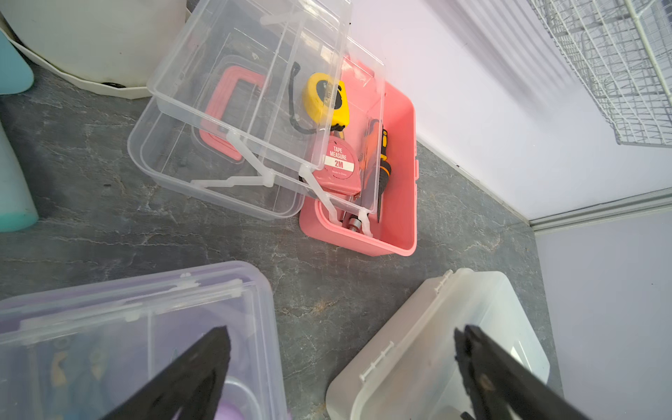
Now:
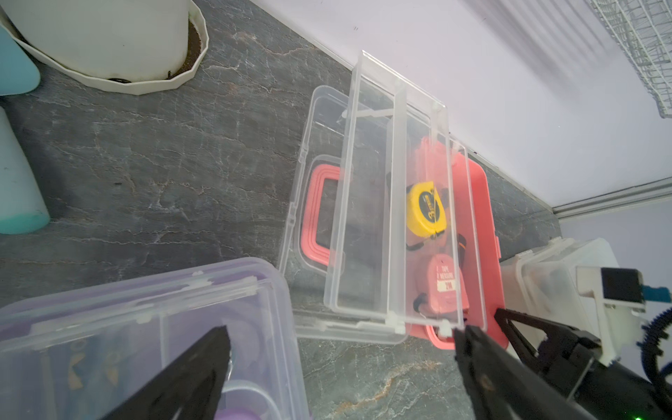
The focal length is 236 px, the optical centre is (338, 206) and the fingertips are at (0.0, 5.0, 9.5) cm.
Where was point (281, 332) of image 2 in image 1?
[263, 331]
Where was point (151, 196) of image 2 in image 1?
[140, 198]
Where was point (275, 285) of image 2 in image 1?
[259, 287]
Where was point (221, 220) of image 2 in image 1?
[208, 224]
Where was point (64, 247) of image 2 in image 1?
[50, 246]
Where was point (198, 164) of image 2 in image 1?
[189, 168]
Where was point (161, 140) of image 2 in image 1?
[153, 144]
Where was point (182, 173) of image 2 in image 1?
[172, 177]
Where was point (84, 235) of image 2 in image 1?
[72, 234]
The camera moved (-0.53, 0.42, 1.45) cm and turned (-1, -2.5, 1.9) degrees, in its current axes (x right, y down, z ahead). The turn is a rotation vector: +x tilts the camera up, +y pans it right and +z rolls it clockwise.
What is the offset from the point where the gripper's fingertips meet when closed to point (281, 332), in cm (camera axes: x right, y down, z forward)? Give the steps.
In image 1: (263, 331)
Lens distortion: small
Without the rotation = (263, 331) rotated by (1, 2.5, -1.9) degrees = (279, 326)
Disparity in y = 326 - 332 = -6 px, too small to triangulate
Depth ~ 17.4 cm
Right of the camera ~ -4.2 cm
Down from the camera ~ 8.7 cm
Offset = (right, down, depth) - fingertips = (-4.2, 8.7, 17.4) - (0.0, 5.0, 9.5) = (-4.2, 3.7, 7.9) cm
Between the fingers? no
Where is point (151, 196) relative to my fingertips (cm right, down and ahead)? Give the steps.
In image 1: (140, 198)
Lens distortion: small
Without the rotation = (140, 198) rotated by (1, 2.5, -1.9) degrees = (157, 200)
Disparity in x = 157 - 151 = 6 px, too small to triangulate
Depth ~ 22.7 cm
Right of the camera = (x - centre x) * depth / focal length = (151 - 338) * 22.7 / 236 = -18.0 cm
Down from the camera = (y - centre y) * depth / focal length = (196 - 206) * 22.7 / 236 = -1.0 cm
Offset = (right, down, depth) - fingertips = (-18.0, -1.0, 22.7) - (0.0, 5.0, 9.5) = (-18.0, -6.0, 13.2) cm
Between the fingers? no
